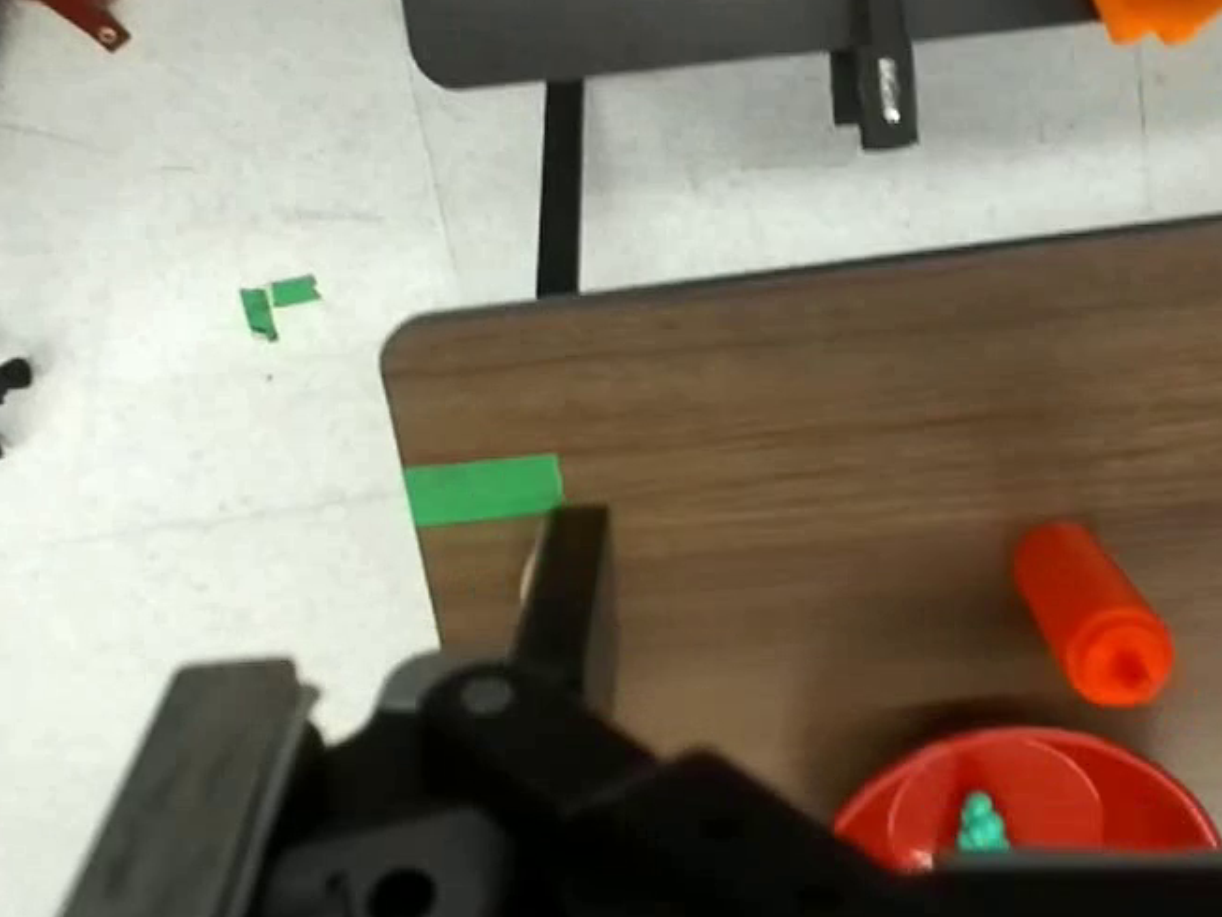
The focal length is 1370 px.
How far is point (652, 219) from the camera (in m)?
1.219
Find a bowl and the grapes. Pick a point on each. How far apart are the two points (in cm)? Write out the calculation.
Bowl: pixel (1133, 807), depth: about 54.7 cm
Grapes: pixel (983, 822), depth: about 56.3 cm
Gap across the image: about 5.8 cm
Depth gap = 56.3 - 54.7 = 1.6 cm
Straight-line distance = sqrt(gap across the image^2 + depth gap^2) = sqrt(5.8^2 + 1.6^2) = 6.0 cm
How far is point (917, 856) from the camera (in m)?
0.575
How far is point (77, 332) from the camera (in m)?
1.287
